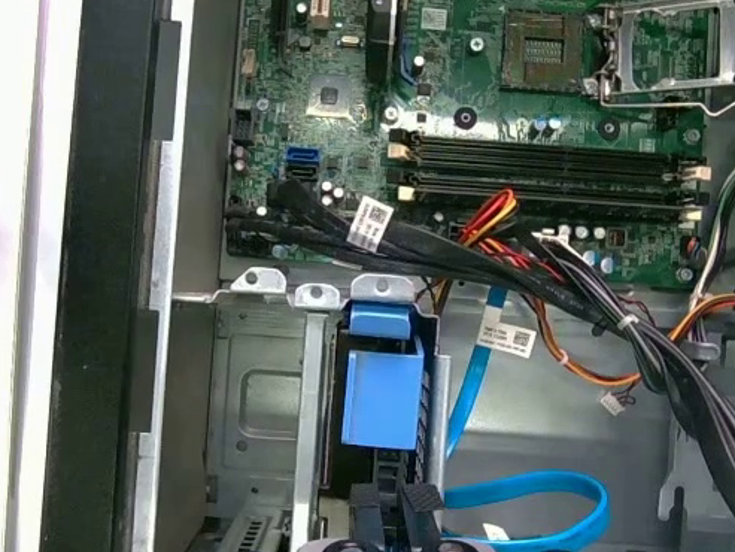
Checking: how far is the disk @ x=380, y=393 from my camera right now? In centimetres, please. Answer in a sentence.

From the lens, the disk @ x=380, y=393 is about 16.4 centimetres away.

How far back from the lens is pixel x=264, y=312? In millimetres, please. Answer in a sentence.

Pixel x=264, y=312 is at a depth of 317 millimetres.

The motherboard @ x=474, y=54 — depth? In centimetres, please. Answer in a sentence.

The motherboard @ x=474, y=54 is at a depth of 31.0 centimetres.

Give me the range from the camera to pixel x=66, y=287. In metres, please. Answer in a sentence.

The estimated depth of pixel x=66, y=287 from the camera is 0.146 metres.

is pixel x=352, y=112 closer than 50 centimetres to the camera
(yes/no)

yes

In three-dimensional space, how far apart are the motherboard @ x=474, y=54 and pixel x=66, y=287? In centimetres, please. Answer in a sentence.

The distance separating the motherboard @ x=474, y=54 and pixel x=66, y=287 is roughly 24.1 centimetres.

